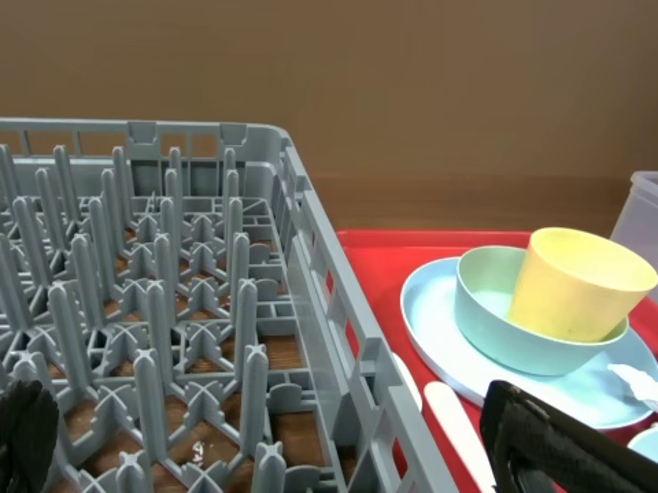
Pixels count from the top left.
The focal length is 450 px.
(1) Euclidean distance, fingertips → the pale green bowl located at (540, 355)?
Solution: 28.5 cm.
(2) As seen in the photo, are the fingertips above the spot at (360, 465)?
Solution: Yes.
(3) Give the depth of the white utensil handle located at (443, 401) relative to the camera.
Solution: 30.0 cm.
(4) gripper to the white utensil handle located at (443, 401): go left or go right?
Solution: Right.
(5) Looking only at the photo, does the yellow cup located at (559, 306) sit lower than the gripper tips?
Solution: No.
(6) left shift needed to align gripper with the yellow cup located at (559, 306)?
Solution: No.
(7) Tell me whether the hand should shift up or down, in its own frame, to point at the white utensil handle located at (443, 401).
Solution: Down.
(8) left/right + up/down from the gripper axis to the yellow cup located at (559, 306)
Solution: 19.6 cm right, 9.4 cm down.
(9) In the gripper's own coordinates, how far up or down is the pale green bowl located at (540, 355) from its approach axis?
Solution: 12.9 cm down.
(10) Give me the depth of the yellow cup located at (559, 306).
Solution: 29.7 cm.
